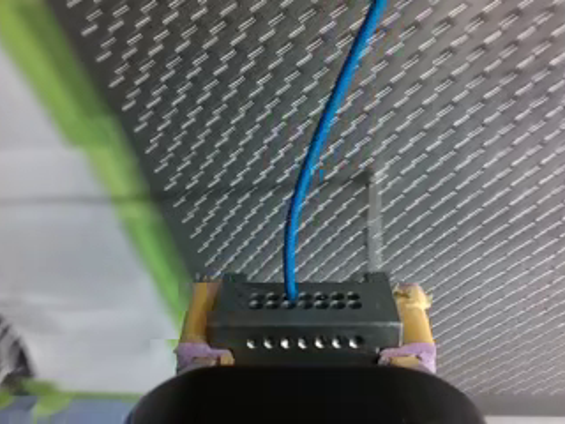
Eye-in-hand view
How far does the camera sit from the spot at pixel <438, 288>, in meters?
0.499 m

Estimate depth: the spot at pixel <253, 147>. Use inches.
16.3 in

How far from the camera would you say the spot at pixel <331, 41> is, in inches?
13.6 in

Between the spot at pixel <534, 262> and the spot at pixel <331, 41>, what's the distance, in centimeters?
26.6 cm

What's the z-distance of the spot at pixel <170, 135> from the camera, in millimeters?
419 mm

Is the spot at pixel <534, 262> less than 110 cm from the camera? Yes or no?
yes

